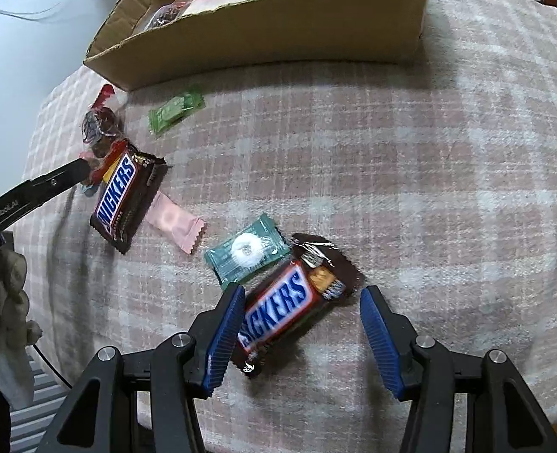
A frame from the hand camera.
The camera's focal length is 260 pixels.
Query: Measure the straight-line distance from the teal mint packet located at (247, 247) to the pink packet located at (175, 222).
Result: approx. 5.4cm
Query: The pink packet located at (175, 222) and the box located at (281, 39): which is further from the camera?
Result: the pink packet
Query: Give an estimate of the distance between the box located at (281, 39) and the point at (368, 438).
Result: approx. 24.5cm
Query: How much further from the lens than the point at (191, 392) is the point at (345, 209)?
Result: approx. 6.9cm
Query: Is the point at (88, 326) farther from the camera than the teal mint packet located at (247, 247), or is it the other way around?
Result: the point at (88, 326)
